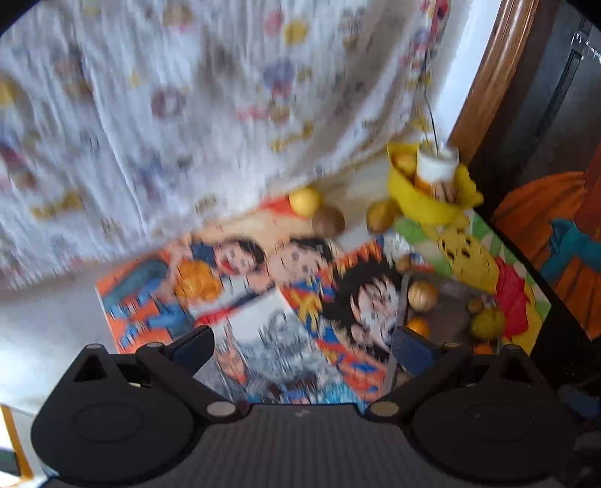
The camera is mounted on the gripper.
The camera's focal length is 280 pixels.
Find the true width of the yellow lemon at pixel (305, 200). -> approx. 50 millimeters
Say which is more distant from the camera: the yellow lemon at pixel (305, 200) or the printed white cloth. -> the yellow lemon
